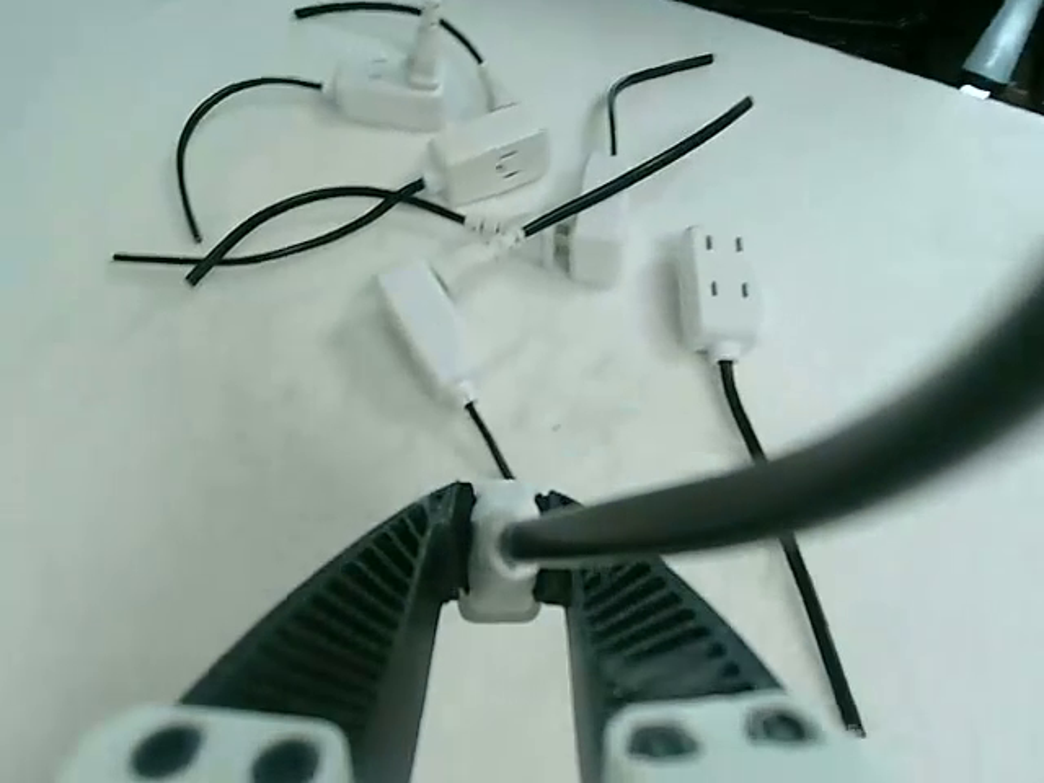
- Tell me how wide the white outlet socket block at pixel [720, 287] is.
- 3 cm
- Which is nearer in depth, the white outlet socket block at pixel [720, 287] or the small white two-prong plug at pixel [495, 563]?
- the small white two-prong plug
